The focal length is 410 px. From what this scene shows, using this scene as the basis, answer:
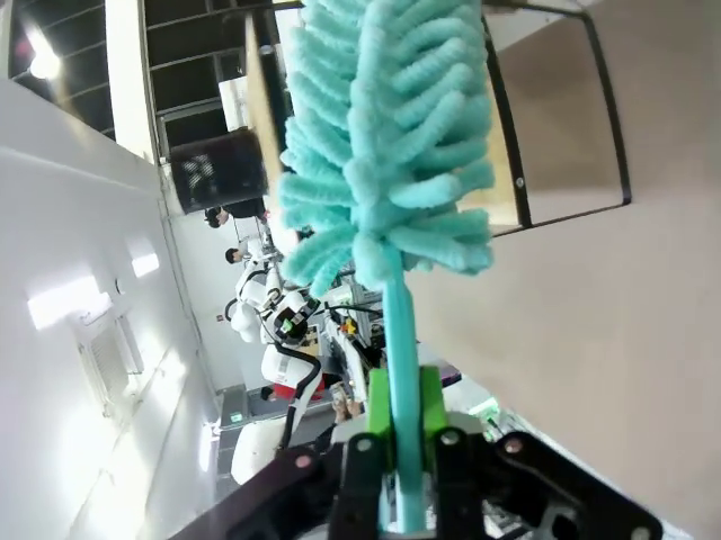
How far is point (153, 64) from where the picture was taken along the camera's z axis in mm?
5065

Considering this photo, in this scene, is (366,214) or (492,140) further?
(492,140)

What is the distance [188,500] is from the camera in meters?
3.381

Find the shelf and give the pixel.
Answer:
(260, 113)

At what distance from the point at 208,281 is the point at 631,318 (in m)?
5.958

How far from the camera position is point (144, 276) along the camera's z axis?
13.618 feet

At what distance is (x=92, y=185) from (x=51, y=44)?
12.021 ft

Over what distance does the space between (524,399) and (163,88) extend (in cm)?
641.4

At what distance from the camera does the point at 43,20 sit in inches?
157.51

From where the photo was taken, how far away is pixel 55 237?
7.557 ft

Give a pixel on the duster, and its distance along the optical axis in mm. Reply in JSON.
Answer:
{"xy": [389, 134], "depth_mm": 117}

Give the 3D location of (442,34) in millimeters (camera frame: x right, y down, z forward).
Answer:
(29, -79, 114)

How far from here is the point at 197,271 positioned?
5757 mm

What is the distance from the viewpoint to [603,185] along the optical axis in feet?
1.258

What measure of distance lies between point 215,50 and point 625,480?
21.482ft

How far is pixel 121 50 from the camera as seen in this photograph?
4689 mm

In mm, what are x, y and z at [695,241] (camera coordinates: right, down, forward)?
(317, -37, 282)

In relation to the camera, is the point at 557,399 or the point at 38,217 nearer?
the point at 557,399

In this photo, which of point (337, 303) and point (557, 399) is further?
point (337, 303)
